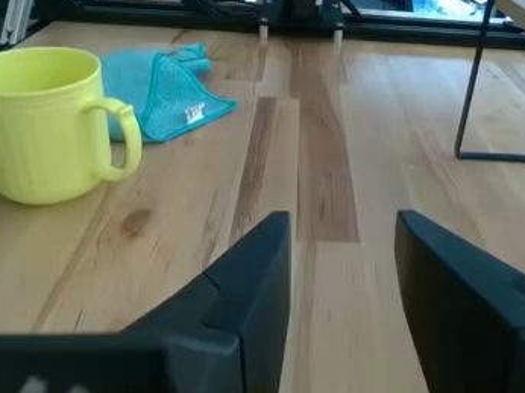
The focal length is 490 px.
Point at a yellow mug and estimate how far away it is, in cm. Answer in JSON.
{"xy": [43, 122], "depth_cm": 30.5}
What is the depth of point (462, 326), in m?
0.073
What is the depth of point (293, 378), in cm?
24.8
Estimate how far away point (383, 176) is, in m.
0.417
